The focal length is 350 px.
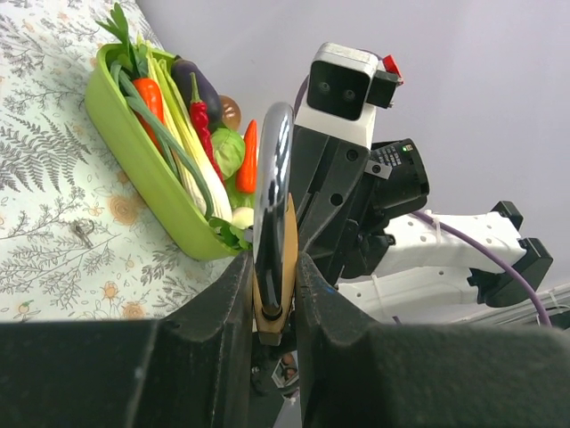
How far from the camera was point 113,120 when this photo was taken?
456 mm

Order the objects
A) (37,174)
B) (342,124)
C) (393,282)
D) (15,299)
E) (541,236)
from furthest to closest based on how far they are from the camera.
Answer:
(541,236) → (393,282) → (37,174) → (15,299) → (342,124)

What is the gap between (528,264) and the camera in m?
0.402

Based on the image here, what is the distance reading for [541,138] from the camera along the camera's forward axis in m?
0.652

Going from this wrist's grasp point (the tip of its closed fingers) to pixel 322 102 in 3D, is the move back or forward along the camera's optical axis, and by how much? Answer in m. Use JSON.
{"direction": "forward", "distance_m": 0.099}

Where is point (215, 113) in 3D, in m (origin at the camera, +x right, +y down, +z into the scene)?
(-0.104, -0.173, 0.583)

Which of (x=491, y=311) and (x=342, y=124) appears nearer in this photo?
(x=342, y=124)

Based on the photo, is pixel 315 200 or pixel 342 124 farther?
pixel 342 124

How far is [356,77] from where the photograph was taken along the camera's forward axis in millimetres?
230

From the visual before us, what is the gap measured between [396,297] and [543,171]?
16.99 inches

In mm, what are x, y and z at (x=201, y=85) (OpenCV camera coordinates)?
(-124, -215, 567)

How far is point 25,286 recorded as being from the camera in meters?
0.318

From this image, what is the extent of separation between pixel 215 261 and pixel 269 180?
0.497 meters

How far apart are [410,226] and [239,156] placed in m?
0.341

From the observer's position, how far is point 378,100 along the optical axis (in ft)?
0.801

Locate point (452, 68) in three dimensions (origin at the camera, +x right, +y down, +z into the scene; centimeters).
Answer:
(33.7, -28.7, 66.6)

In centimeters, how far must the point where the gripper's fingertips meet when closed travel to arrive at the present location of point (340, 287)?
40.0

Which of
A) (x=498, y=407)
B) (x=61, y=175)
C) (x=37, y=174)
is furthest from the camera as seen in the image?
(x=61, y=175)

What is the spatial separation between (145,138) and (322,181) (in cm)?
29.6

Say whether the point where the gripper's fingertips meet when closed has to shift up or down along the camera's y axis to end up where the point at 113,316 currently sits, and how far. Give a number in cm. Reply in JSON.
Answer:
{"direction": "down", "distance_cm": 9.0}

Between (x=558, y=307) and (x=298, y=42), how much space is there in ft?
2.459

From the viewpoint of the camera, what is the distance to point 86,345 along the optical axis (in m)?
0.032

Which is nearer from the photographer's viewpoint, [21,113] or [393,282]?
[21,113]

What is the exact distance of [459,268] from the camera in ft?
1.571

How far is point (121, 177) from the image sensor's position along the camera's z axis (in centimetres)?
48.7

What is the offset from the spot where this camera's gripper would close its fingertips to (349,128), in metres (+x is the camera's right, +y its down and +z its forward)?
(0.052, -0.080, 0.098)

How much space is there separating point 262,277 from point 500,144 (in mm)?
732
